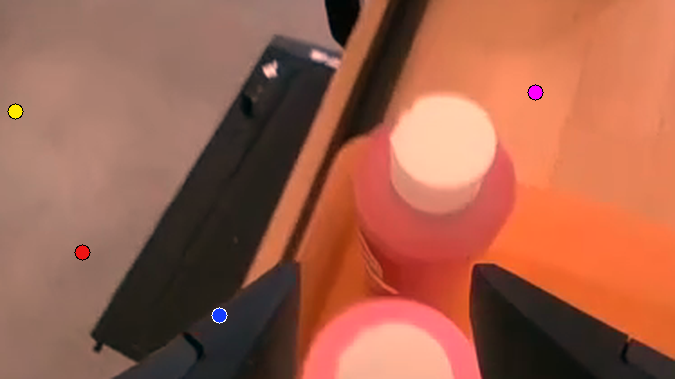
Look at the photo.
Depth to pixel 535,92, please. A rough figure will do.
The camera is 34 centimeters from pixel 535,92.
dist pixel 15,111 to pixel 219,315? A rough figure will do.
154 centimeters
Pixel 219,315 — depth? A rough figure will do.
Around 8 centimeters.
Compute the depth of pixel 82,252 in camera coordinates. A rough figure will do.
Approximately 125 centimeters.
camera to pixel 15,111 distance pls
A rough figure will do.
140 centimeters, roughly.
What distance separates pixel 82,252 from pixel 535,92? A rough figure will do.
Best guess: 114 centimeters.
